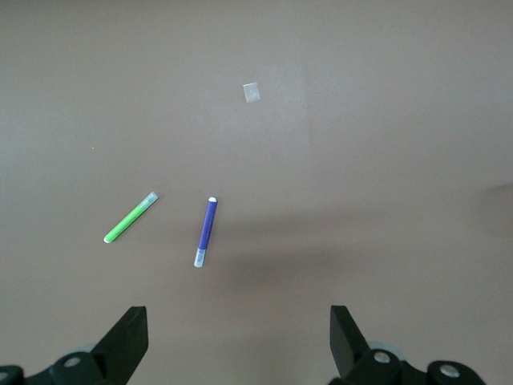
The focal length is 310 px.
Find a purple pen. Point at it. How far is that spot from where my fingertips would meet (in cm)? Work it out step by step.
Where the fingertips would meet: pixel (239, 313), depth ≈ 16.4 cm
Purple pen: pixel (212, 200), depth ≈ 55.6 cm
Forward = object depth − fingertip depth = 55.6 − 16.4 = 39.2 cm
Right of the fingertips ≈ -7.2 cm
Down from the fingertips ≈ -5.3 cm
Straight-line distance = √(forward² + right² + down²) = √(39.2² + (-7.2)² + (-5.3)²) = 40.2 cm
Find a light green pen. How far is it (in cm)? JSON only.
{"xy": [136, 212], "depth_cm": 56.7}
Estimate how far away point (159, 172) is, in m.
0.558
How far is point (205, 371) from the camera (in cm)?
61.3
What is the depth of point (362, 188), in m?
0.541
